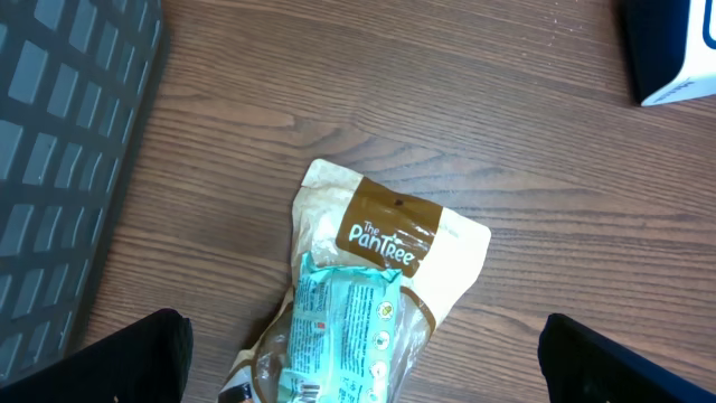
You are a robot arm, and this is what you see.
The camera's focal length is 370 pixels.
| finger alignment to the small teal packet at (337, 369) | 14 mm left; 142 mm down |
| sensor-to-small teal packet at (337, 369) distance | 250 mm |
